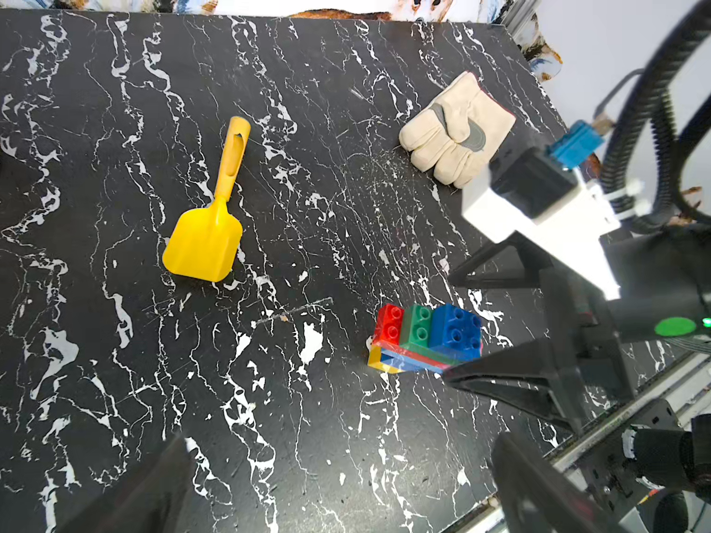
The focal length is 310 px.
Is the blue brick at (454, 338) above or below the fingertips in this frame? Above.
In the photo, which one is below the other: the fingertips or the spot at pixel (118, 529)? The spot at pixel (118, 529).
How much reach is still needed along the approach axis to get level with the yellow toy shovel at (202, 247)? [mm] About 242 mm.
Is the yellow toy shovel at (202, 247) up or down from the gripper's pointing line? Down.
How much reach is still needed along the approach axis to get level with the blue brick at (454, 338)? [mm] About 121 mm.
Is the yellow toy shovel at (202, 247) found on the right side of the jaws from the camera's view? No.
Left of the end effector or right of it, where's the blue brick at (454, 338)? Right.
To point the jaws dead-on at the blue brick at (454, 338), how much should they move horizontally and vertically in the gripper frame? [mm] Right 81 mm, down 55 mm.
